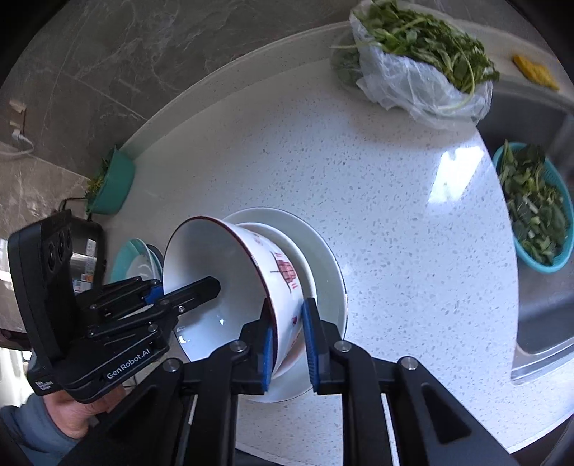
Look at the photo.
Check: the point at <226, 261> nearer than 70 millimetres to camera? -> No.
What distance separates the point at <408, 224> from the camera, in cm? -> Roughly 18.2 centimetres.
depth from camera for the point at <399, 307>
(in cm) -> Its depth is about 17.2 centimetres.
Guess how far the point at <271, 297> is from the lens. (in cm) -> It's roughly 9.7 centimetres from the lens.
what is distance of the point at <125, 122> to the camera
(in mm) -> Estimated at 365 millimetres.
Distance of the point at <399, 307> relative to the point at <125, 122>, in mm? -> About 645 millimetres, straight-line.
